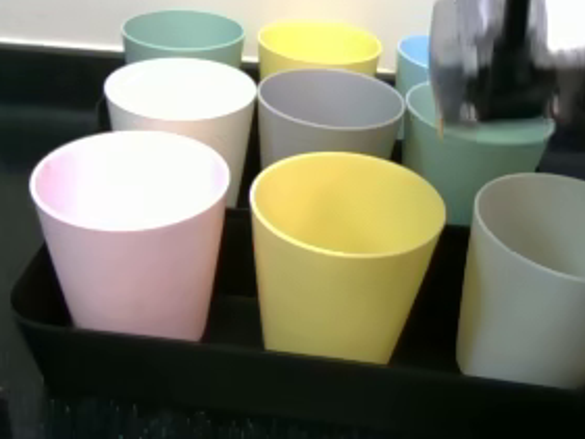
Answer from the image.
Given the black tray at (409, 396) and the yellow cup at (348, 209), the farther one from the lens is the yellow cup.
